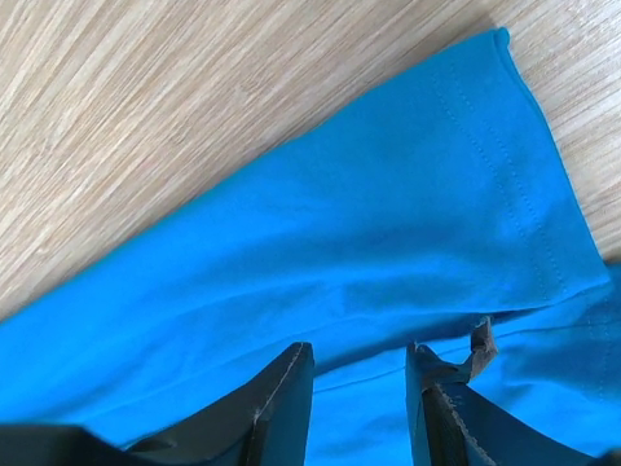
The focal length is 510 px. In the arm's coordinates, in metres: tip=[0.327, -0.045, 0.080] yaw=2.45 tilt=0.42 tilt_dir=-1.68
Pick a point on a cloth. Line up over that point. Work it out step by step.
Cloth: at (421, 215)
Where the gripper would land: (398, 260)
Gap right in the image: about 0.007 m
Gap up in the image: about 0.019 m
Image right, in the arm's axes = (cos(yaw), sin(yaw)) = (cos(2.45), sin(2.45)) = (-0.770, 0.638)
Image up, in the arm's axes = (-sin(yaw), cos(yaw)) = (-0.638, -0.770)
Move = gap right * image right + gap up * image up = 0.007 * (-0.770, 0.638) + 0.019 * (-0.638, -0.770) = (-0.018, -0.010) m
Target = tip + move = (0.327, -0.045) + (-0.018, -0.010) = (0.309, -0.055) m
Distance to move = sqrt((-0.018)^2 + (-0.010)^2) = 0.021 m
Lined up before the move (within 0.02 m)? 0.021 >= 0.02, so no
